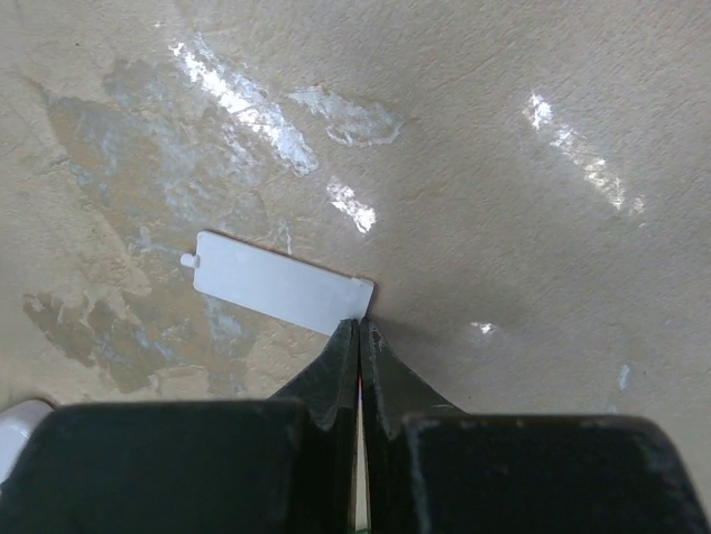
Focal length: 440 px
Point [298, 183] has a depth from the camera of 14 cm.
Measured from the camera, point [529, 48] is 11 cm away.
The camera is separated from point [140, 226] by 16 cm.
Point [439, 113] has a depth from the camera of 12 cm.
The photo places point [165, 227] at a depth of 15 cm.
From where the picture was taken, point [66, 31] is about 13 cm away.
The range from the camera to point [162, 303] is 17 cm.
